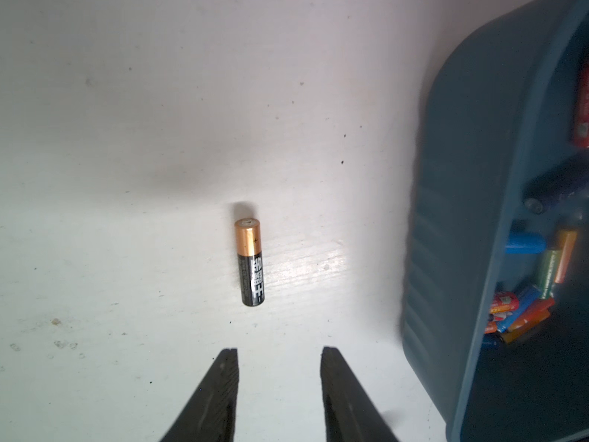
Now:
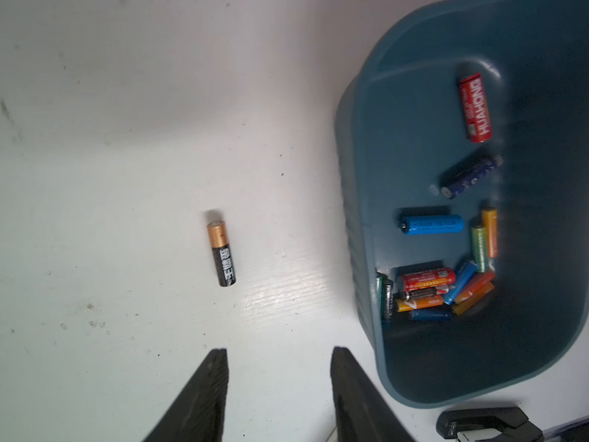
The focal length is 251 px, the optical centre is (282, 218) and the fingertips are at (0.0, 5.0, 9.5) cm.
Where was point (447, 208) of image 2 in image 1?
[524, 223]
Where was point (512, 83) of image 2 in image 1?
out of view
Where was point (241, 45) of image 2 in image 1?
out of view
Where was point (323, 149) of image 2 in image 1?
[401, 134]
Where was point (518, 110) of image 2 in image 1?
out of view
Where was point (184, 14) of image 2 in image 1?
out of view
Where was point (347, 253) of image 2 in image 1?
[402, 269]
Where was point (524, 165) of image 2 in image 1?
out of view
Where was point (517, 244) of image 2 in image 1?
out of view
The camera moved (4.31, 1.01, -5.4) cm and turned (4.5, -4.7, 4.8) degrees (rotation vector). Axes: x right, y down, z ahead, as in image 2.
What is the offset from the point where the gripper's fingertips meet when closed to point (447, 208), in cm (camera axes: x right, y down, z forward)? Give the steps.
Same point in image 1: (524, 223)
Lens distortion: small
With the camera's turn undone = (524, 223) rotated by (-4.5, 4.7, -4.8) degrees = (568, 221)
Shift in x = 568 - 447 = 121 px
Pixels from centre = 568 - 282 = 286 px
Depth = (focal length * move right - pixels from centre * move ahead) / shift = (251 * 4.31 - 286 * (-5.4)) / 121 = (1081.81 - (-1544.4)) / 121 = 2626.21 / 121 = 21.7 cm
Right of the camera = (x - centre x) * depth / focal length = (447 - 282) * 21.7 / 251 = 14.3 cm
Down from the camera = (y - centre y) * depth / focal length = (208 - 218) * 21.7 / 251 = -0.9 cm
From the fingertips = (right, down, depth) - fingertips = (14.3, -0.9, 21.7) - (0.0, 5.0, 9.5) = (14.3, -5.9, 12.2) cm
Would closing now pinch that exact spot? no
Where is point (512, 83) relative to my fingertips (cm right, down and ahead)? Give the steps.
Same point in image 1: out of view, so can't triangulate
Estimated depth ~ 19.0 cm
Right of the camera ~ 17.5 cm
Down from the camera ~ -9.6 cm
From the fingertips = (right, down, depth) - fingertips = (17.5, -9.6, 19.0) - (0.0, 5.0, 9.5) = (17.5, -14.6, 9.5) cm
Would closing now pinch that exact spot? no
